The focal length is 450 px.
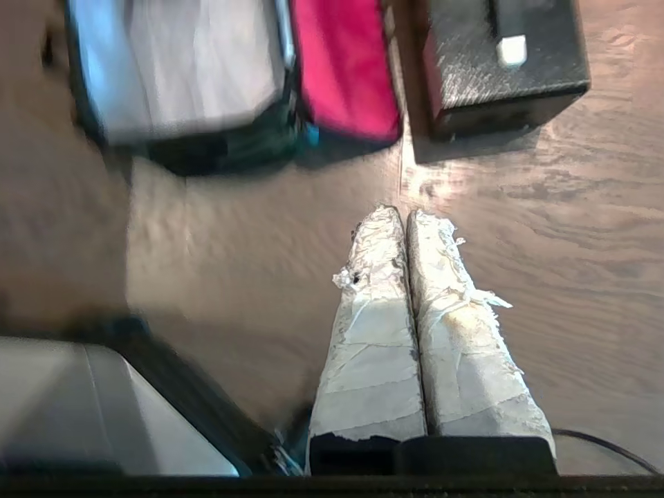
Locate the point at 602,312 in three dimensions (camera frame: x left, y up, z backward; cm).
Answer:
(-36.0, -8.5, -56.1)

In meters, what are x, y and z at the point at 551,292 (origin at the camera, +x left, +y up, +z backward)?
(-0.291, -0.058, -0.566)

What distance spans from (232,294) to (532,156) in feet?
1.451

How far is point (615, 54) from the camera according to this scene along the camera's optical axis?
0.568 metres

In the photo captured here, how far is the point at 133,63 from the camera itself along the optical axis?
1.891 feet

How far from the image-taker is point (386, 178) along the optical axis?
588mm

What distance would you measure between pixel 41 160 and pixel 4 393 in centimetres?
36.4

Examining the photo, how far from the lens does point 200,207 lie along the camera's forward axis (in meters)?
0.606

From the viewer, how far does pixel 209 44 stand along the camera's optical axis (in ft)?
1.991

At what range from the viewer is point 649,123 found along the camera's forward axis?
22.14 inches

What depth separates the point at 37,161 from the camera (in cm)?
62.5

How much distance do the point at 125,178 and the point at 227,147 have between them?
0.196 metres

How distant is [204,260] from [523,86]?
17.39 inches

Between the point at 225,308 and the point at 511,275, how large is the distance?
1.258ft

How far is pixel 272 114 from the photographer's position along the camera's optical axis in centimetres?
46.0

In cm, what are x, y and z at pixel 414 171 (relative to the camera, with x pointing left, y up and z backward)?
(-11.0, 10.3, -58.5)

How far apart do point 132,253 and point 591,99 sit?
0.652 meters

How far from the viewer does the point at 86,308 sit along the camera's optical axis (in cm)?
61.3
